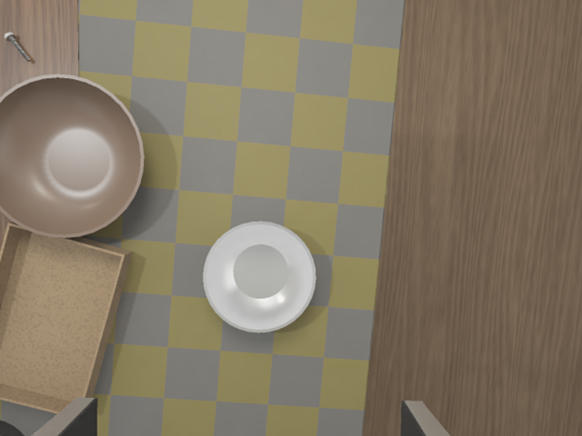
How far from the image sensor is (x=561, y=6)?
114.8cm

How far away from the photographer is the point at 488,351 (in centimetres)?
119.3

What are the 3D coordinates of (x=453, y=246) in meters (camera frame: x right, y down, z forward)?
(0.475, 0.084, 1.170)

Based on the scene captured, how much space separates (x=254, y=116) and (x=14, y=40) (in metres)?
0.25

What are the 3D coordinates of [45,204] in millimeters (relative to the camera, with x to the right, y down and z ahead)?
(-246, -13, 400)

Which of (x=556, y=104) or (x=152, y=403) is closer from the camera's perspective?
(x=152, y=403)

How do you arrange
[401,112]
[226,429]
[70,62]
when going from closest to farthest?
[70,62] < [226,429] < [401,112]

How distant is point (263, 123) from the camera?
419 mm

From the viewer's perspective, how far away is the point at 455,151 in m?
1.16

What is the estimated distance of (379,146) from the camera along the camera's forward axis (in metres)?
0.43

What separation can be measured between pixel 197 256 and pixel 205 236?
0.02m

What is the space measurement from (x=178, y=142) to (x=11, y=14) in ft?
0.68

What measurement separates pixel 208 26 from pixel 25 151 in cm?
22.3

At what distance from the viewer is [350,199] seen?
42.8 centimetres

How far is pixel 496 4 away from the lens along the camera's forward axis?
3.736 ft

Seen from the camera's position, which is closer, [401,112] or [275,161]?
[275,161]

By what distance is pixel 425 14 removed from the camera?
1.13 metres

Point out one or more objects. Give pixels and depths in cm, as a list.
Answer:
- tray [55,315]: 41.6 cm
- bolt [11,38]: 39.6 cm
- bowl [259,276]: 42.4 cm
